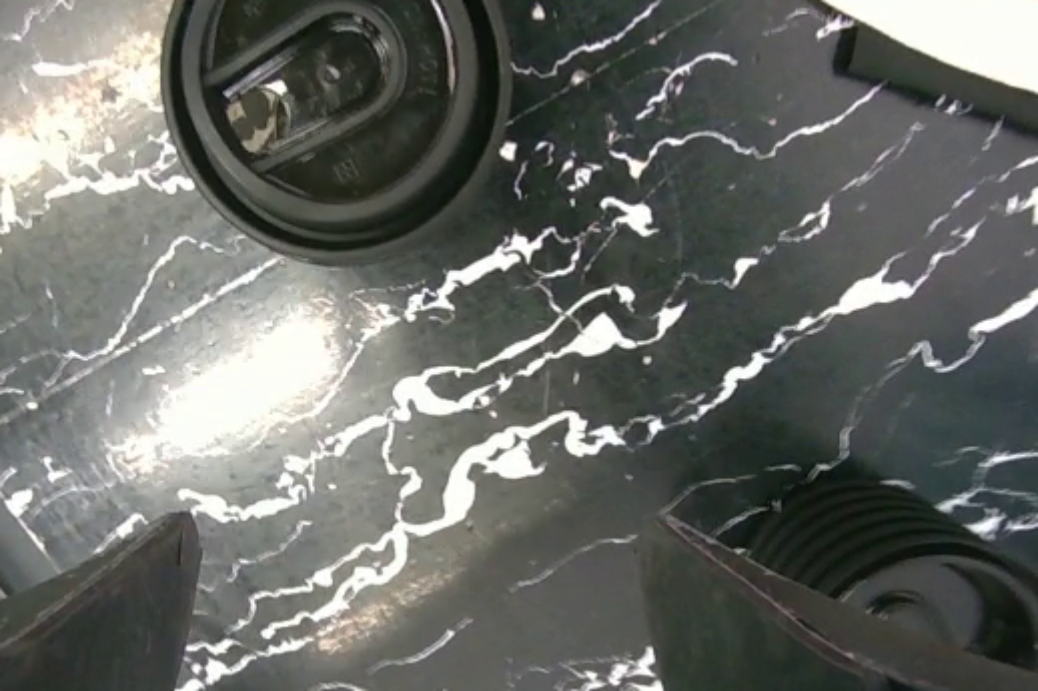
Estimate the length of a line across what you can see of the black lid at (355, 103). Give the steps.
Actual size ≈ 8.8 cm
Endpoints: (165, 103), (507, 103)
Size in the image = 507 − 165 = 342 px
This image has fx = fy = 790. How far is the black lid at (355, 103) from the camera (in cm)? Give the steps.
Depth = focal length × actual size / size in the image = 790 × 8.8 / 342 = 20.3 cm
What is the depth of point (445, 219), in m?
0.205
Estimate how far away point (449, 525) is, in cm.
34.0
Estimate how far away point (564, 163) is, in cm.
29.9
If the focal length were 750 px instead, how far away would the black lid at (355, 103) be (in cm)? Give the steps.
Depth = focal length × actual size / size in the image = 750 × 8.8 / 342 = 19.3 cm
